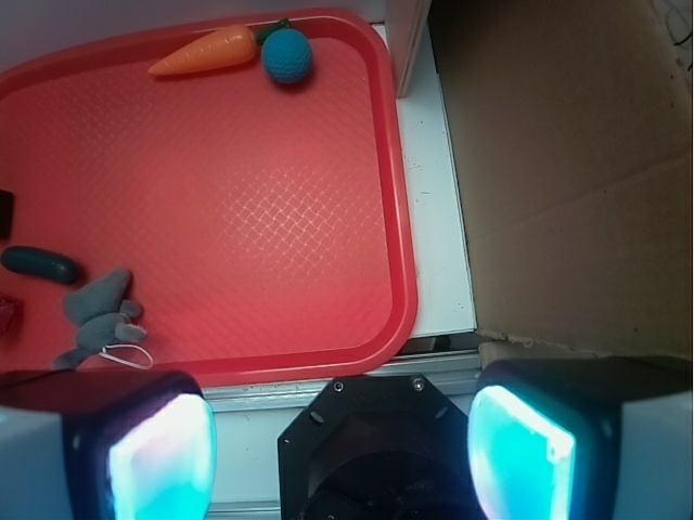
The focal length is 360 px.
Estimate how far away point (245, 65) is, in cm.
30.9
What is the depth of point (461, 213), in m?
0.295
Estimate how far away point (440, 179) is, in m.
0.299
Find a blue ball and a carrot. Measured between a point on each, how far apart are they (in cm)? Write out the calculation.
Blue ball: at (287, 55), depth ≈ 27.4 cm
Carrot: at (204, 51), depth ≈ 28.8 cm
Difference in the image plane ≈ 7.3 cm
Depth difference = 28.8 - 27.4 = 1.4 cm
Distance = √(difference in the image plane² + depth difference²) = √(7.3² + 1.4²) = 7.4 cm
